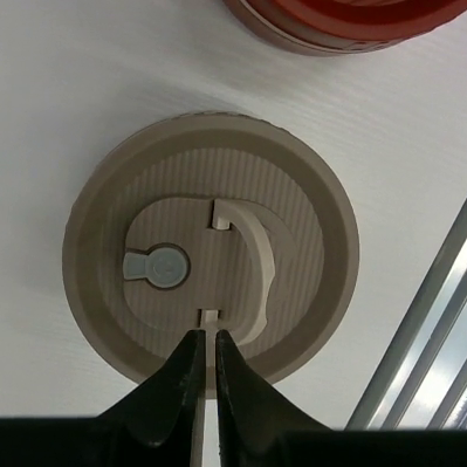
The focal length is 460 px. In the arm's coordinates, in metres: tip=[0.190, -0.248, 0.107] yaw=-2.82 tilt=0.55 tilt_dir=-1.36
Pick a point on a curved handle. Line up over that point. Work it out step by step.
Curved handle: pixel (237, 213)
Spot straight below the gripper: (203, 304)
Offset right in the image ≈ 0.013 m
Offset up in the image ≈ 0.036 m
Image right, in the arm's axes = (cos(yaw), sin(yaw)) = (cos(-2.82), sin(-2.82)) = (-0.949, -0.316)
Image up, in the arm's axes = (-sin(yaw), cos(yaw)) = (0.316, -0.949)
Move = offset right × image right + offset up × image up = 0.013 × (-0.949, -0.316) + 0.036 × (0.316, -0.949) = (-0.001, -0.038) m
Target = tip + move = (0.190, -0.248) + (-0.001, -0.038) = (0.189, -0.286) m
Distance to move = √((-0.001)² + (-0.038)²) = 0.038 m
Already lined up (within 0.02 m)? 0.038 ≥ 0.02, so no
